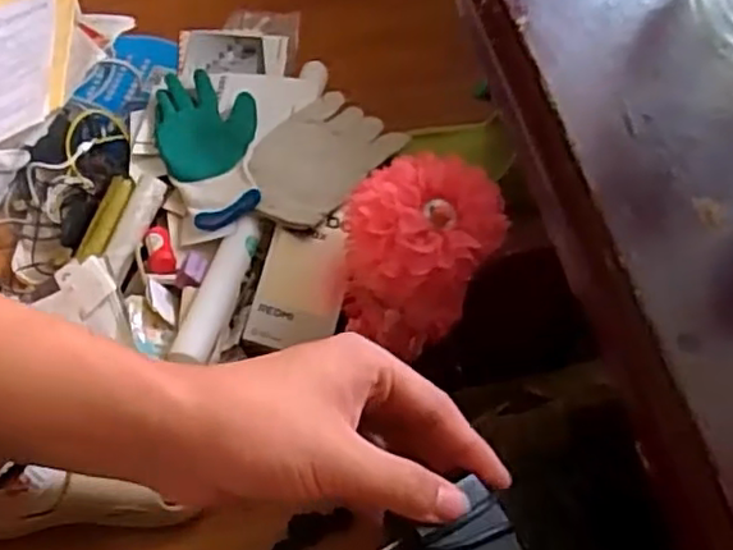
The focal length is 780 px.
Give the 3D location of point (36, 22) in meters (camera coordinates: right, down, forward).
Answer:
(-0.461, -0.354, 1.056)

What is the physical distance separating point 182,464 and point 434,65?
0.94 metres

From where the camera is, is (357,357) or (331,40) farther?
(331,40)

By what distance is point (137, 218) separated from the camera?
866 millimetres

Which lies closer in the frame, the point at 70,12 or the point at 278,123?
the point at 278,123

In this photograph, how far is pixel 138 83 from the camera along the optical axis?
3.479 feet

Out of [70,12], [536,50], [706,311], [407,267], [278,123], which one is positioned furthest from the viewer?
[70,12]

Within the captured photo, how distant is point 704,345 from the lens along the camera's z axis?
0.55 m

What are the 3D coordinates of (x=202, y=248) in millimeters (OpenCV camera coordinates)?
(-188, -30, 872)

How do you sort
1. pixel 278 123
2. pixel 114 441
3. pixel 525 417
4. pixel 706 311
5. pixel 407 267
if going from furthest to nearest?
pixel 278 123, pixel 407 267, pixel 525 417, pixel 706 311, pixel 114 441

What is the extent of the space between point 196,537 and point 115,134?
0.52 metres

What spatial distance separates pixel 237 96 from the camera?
0.96 m

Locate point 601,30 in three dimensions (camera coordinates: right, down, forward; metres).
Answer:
(0.131, -0.139, 0.496)

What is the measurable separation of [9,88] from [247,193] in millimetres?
377

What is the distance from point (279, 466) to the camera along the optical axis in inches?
11.16

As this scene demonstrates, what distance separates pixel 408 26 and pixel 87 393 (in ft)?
3.23

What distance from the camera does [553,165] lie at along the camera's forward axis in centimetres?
44.7

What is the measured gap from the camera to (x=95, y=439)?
0.27m

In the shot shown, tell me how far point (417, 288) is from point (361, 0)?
61.6cm

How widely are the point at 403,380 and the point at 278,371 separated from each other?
0.06 metres

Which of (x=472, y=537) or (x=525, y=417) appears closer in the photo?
(x=472, y=537)

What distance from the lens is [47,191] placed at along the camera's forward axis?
0.90 meters

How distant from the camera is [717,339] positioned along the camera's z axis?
54.0cm
